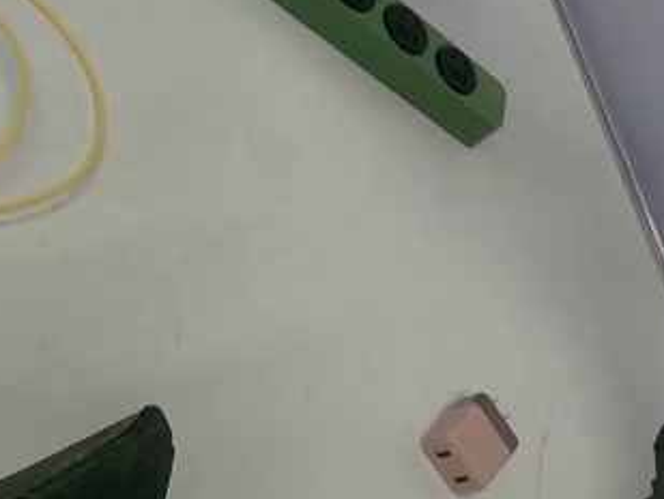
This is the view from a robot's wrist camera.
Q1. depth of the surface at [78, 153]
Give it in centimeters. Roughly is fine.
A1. Maybe 42 centimeters.

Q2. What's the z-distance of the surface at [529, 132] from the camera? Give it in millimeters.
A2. That's 664 millimeters.

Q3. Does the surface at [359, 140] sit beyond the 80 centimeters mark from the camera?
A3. No

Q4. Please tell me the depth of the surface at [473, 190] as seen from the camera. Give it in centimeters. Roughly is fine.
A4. I'd estimate 59 centimeters.

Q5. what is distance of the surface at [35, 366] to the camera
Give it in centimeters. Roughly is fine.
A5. Roughly 36 centimeters from the viewpoint.

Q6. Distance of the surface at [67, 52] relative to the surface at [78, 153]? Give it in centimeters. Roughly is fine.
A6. Around 5 centimeters.

